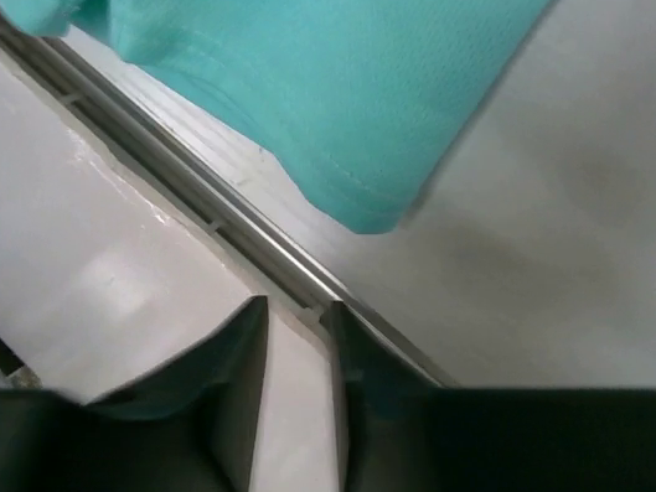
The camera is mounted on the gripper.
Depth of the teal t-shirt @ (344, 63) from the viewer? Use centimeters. 12 cm
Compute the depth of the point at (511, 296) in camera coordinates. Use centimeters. 14 cm
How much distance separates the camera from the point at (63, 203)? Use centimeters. 27 cm
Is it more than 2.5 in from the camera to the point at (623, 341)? Yep
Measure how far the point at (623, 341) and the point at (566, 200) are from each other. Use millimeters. 41 mm
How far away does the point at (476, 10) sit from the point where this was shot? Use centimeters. 10 cm
